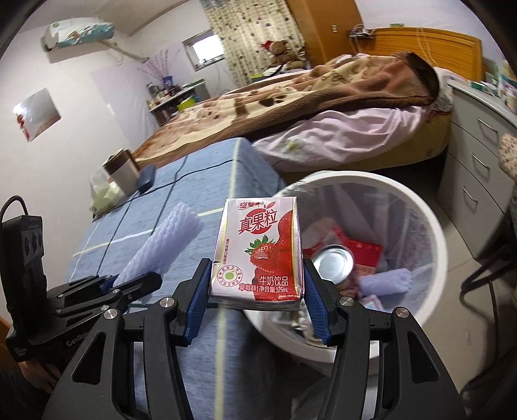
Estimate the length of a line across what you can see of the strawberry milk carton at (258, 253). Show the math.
Physical size ≈ 5.1 cm
Opposite edges: (214, 254), (301, 253)
Apparent size = sqrt((301 - 214)^2 + (254 - 253)^2) = 87 px
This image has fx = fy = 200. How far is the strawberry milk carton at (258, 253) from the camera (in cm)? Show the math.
Depth = focal length * physical size / apparent size = 200 * 5.1 / 87 = 11.7 cm
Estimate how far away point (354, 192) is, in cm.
26.1
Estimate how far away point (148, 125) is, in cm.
207.2
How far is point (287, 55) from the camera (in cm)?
180.4
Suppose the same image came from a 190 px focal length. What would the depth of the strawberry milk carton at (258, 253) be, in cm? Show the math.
Depth = focal length * physical size / apparent size = 190 * 5.1 / 87 = 11.1 cm
